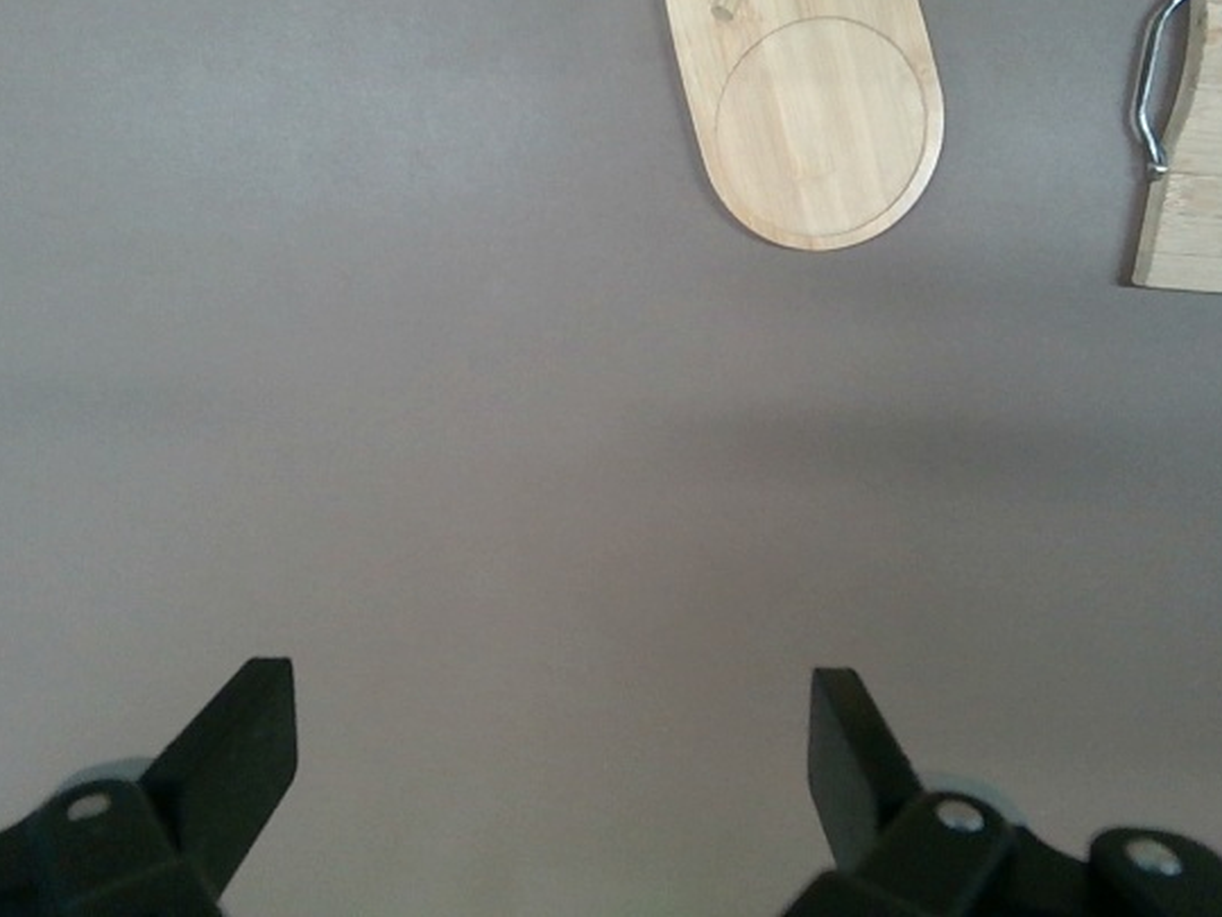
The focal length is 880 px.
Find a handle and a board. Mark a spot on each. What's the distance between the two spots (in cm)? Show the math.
Handle: pixel (1157, 164), depth: about 49.1 cm
Board: pixel (815, 100), depth: about 49.0 cm
Gap in the image plane: about 19.7 cm
Depth gap = 49.1 - 49.0 = 0.1 cm
Straight-line distance = sqrt(gap in the image plane^2 + depth gap^2) = sqrt(19.7^2 + 0.1^2) = 19.7 cm
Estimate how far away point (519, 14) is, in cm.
49.5
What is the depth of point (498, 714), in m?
0.593
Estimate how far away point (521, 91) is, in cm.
50.4
